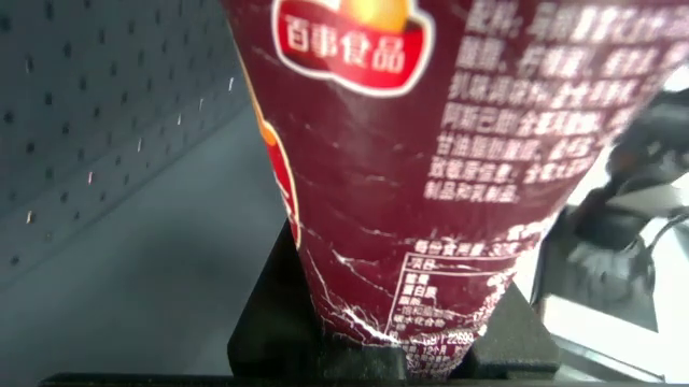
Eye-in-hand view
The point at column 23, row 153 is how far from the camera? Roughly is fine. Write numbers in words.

Twenty-three centimetres.

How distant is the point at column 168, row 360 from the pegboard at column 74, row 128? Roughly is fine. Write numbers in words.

Eighteen centimetres.

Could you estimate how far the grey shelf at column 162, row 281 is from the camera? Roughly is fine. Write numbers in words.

Twenty-seven centimetres.

